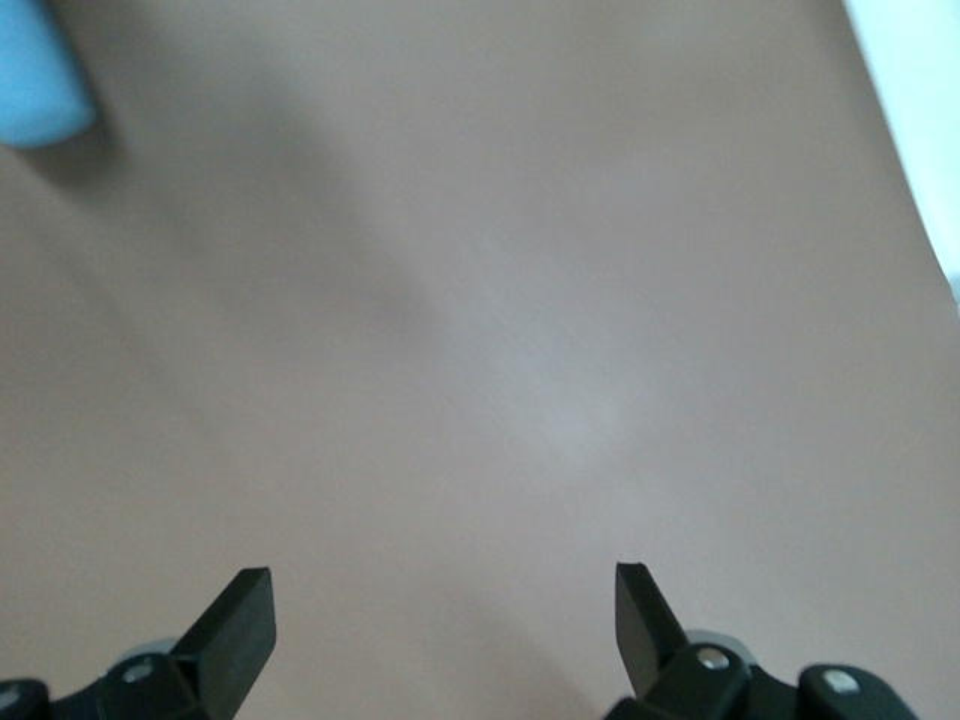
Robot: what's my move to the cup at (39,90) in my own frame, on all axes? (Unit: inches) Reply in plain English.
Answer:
I can touch the cup at (39,90) with my fingertips by moving 9.6 in left, 7.7 in up and 7.7 in forward.
